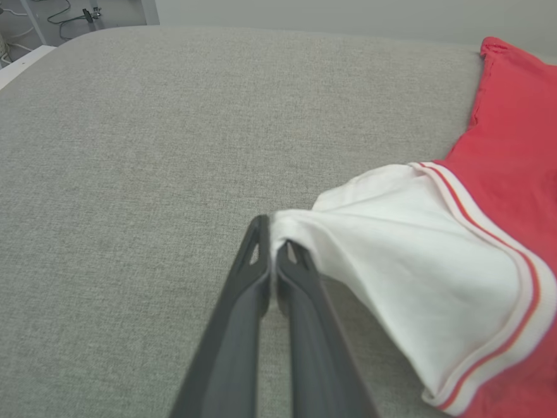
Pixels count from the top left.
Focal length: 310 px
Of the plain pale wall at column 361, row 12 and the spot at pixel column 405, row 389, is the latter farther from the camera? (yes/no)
no
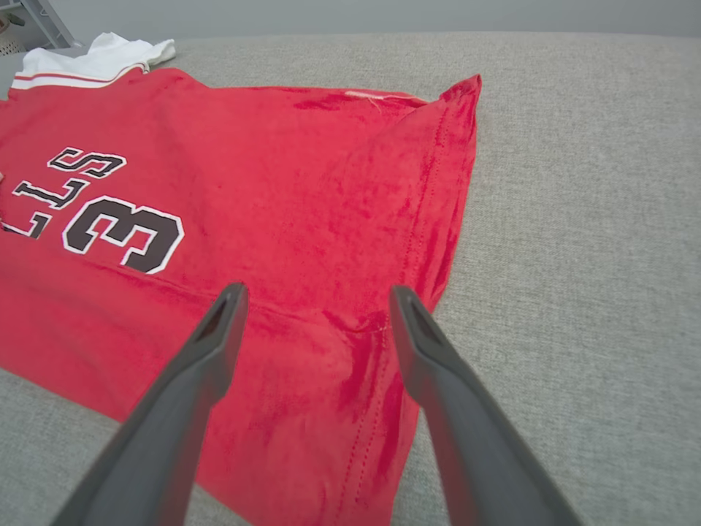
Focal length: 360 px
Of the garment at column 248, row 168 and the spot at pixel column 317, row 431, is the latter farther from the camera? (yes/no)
no
